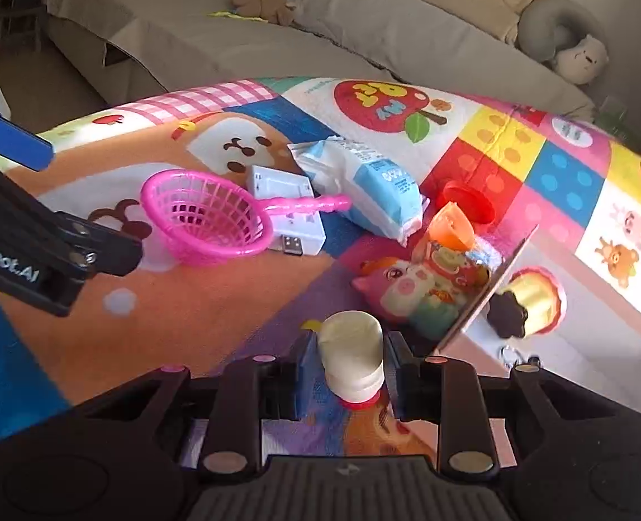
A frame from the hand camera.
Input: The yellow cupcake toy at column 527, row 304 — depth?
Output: Its depth is about 271mm.
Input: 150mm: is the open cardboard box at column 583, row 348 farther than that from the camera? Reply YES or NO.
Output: YES
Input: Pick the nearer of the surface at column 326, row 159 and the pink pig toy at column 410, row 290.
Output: Closer: the pink pig toy at column 410, row 290
